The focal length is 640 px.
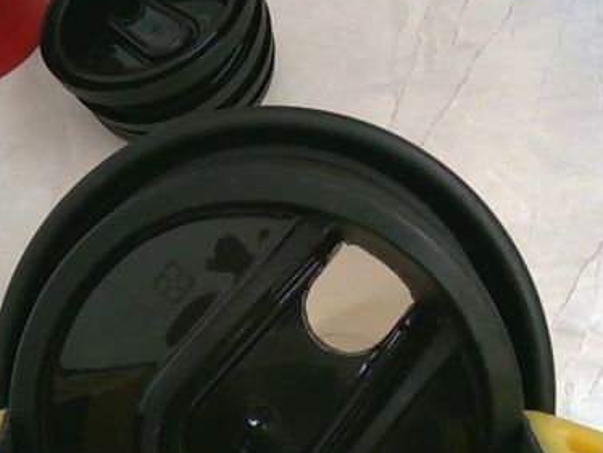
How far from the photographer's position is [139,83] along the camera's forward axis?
228 millimetres

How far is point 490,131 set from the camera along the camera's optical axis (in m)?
0.28

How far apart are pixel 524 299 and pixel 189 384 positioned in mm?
51

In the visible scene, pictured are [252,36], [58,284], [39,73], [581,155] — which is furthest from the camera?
[39,73]

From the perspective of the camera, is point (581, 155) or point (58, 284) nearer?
point (58, 284)

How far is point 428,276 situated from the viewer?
0.284ft

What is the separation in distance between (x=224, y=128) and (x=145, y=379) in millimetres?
39

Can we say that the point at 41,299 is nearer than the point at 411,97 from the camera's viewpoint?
Yes

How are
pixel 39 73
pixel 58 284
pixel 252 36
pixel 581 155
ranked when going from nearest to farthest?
pixel 58 284, pixel 252 36, pixel 581 155, pixel 39 73

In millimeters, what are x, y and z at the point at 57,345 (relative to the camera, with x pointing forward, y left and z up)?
(88, 35, -17)

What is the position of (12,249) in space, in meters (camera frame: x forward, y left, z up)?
(0.278, 0.131, -0.010)

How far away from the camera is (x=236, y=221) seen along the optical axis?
90 millimetres

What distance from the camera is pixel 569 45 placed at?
0.29m

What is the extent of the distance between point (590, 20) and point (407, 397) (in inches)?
10.33

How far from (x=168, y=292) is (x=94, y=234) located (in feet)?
0.04

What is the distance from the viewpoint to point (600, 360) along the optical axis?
241 millimetres

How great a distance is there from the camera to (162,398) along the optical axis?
0.09 meters

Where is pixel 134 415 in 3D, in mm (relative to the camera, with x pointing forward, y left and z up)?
(89, 24, -27)

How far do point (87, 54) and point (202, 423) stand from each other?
202 mm

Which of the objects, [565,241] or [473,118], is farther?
[473,118]

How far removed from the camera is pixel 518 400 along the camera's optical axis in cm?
8.9

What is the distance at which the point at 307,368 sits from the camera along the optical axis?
9.4 centimetres

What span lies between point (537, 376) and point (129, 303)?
61mm
